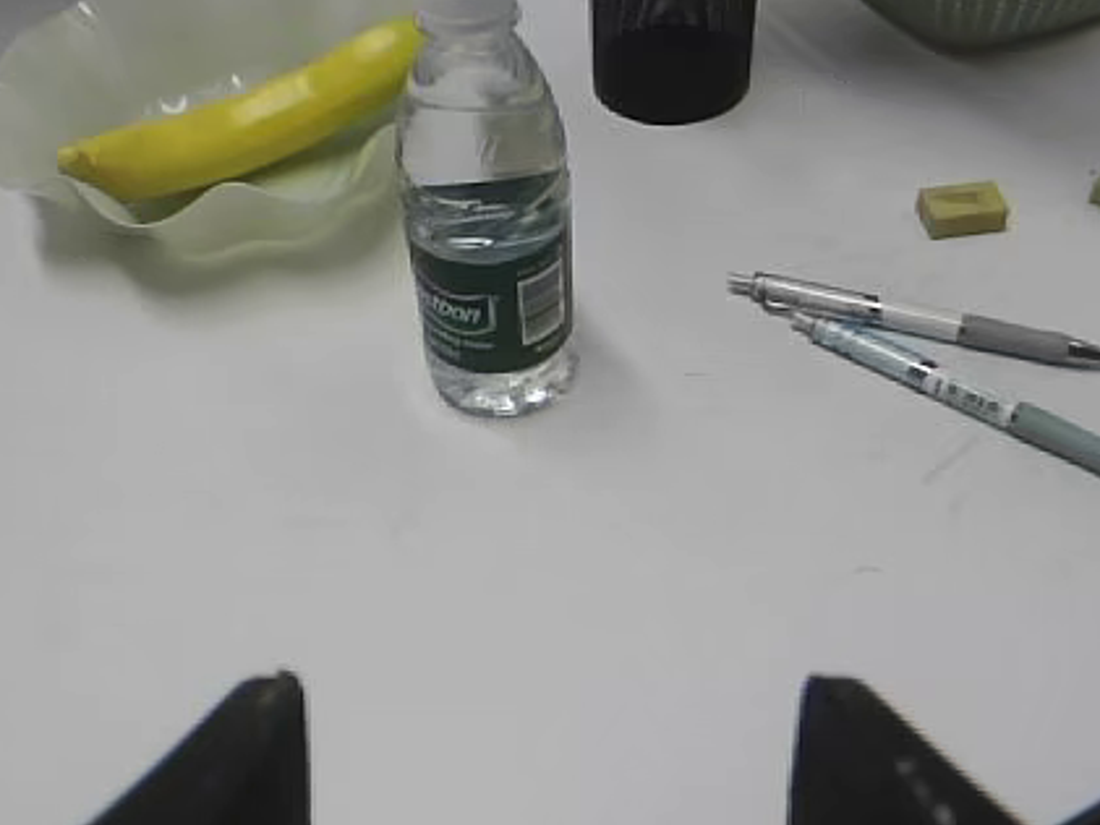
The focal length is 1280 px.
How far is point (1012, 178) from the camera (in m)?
0.578
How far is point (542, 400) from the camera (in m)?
0.496
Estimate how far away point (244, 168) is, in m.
0.590
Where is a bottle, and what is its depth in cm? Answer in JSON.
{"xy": [479, 131], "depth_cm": 41.4}
